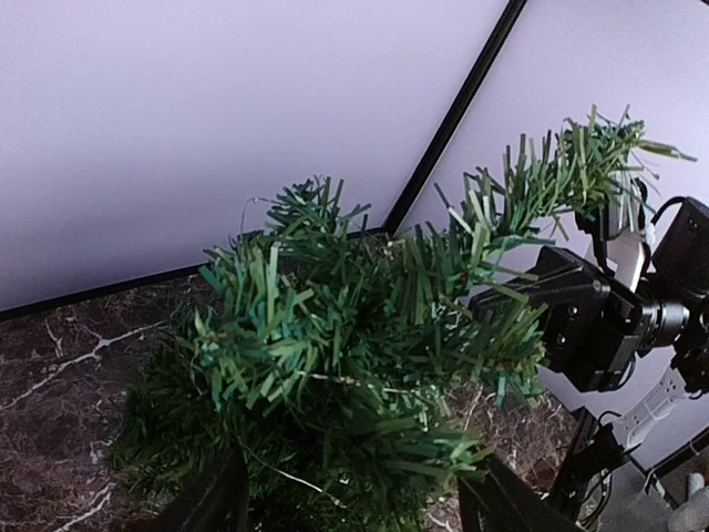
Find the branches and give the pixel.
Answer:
[355, 333]

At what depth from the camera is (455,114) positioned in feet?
2.877

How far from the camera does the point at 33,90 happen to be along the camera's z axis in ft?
0.932

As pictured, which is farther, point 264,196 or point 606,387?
point 264,196

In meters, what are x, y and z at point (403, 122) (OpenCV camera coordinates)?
(0.131, -0.322, 0.800)

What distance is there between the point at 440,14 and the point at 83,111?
643 mm

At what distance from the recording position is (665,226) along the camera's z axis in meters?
0.602

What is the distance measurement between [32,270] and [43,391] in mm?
178

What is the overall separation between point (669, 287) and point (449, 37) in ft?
2.256

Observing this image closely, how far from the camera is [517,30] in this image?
724 mm

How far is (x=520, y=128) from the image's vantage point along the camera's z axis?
0.791 meters

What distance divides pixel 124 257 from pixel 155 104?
25.5 centimetres

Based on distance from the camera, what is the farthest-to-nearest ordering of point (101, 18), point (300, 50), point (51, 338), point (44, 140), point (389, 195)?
point (389, 195) → point (300, 50) → point (51, 338) → point (44, 140) → point (101, 18)

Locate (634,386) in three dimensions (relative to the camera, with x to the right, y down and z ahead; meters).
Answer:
(0.699, 0.287, 0.702)

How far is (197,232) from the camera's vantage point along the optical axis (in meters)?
0.621

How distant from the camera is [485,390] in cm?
69.9

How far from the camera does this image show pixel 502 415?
2.173ft

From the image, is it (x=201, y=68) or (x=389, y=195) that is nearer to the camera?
(x=201, y=68)
